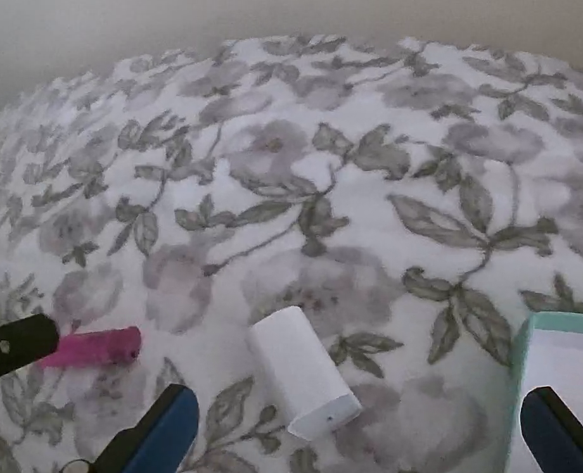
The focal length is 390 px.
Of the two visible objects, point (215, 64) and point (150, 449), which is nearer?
point (150, 449)

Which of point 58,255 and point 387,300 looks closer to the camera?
point 387,300

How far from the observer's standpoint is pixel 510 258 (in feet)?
0.584

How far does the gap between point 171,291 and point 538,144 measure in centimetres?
25.4

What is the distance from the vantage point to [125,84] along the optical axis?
0.435 m

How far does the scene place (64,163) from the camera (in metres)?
0.356

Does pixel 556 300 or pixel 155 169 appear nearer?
pixel 556 300

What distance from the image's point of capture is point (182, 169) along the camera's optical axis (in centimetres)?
28.4

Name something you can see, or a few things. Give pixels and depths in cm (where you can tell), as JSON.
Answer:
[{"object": "teal-rimmed tray", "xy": [514, 398]}, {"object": "white block", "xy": [303, 380], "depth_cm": 12.9}]

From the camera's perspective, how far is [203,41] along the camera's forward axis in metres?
0.459

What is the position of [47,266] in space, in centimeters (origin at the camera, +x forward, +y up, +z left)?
(26.3, -1.8, 19.4)

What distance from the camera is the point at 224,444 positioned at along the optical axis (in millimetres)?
158

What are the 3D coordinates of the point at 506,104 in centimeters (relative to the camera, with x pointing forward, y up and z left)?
(25.4, 10.6, -15.8)

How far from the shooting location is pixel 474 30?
1.096ft

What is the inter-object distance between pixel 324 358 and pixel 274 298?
2.69 inches

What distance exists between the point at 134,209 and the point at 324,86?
179mm

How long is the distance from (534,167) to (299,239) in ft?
0.507

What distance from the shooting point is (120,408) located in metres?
0.180
